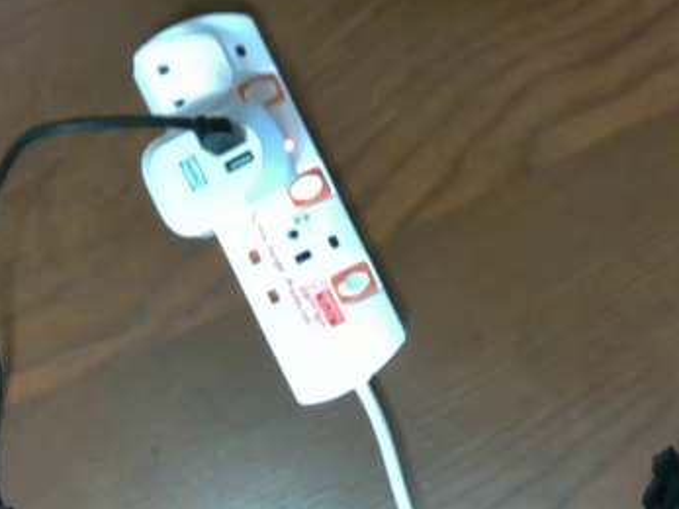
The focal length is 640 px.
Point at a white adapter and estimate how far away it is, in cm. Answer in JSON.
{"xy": [249, 190], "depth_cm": 29.1}
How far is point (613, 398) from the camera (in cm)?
33.6
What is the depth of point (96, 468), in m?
0.36
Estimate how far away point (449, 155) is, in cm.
34.0
